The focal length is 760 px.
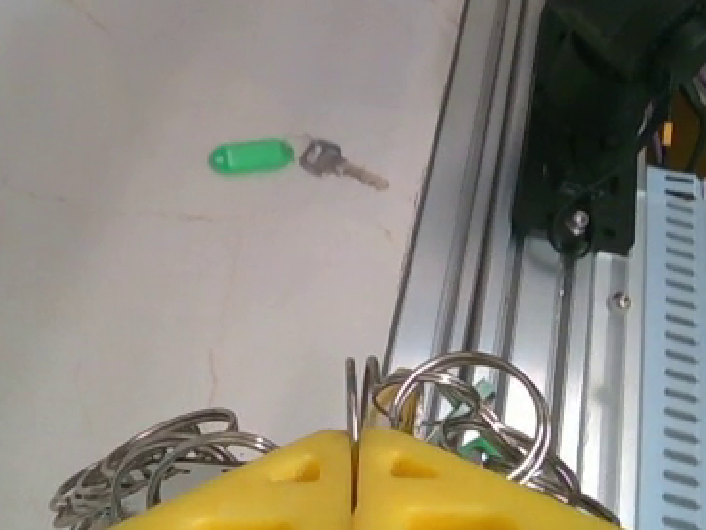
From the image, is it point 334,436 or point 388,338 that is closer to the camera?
point 334,436

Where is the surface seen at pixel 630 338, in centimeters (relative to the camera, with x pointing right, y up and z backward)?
(15.1, -3.9, -41.7)

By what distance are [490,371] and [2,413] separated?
239mm

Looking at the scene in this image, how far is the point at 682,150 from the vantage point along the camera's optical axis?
481 millimetres

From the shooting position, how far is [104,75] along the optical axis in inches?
17.89

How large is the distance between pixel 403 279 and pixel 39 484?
20.5 centimetres

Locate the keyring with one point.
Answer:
[472, 400]

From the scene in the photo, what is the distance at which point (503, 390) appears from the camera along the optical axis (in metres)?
0.396

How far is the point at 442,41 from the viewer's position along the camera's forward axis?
1.646 feet

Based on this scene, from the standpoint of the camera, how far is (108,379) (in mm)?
372

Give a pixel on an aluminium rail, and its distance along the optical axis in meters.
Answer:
(486, 146), 0.467 meters

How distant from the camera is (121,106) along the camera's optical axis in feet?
1.464

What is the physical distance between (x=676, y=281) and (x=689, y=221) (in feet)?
0.147

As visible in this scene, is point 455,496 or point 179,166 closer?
point 455,496

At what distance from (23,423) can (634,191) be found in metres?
0.355

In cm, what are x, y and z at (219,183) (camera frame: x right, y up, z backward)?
(-7.6, 4.7, -43.0)

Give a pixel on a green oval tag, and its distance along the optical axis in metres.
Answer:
[248,156], 0.435 metres

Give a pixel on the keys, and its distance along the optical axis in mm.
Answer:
(340,166), 445 mm

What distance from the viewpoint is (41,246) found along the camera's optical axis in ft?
1.308

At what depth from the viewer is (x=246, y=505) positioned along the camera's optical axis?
0.246 ft

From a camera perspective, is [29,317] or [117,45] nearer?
[29,317]
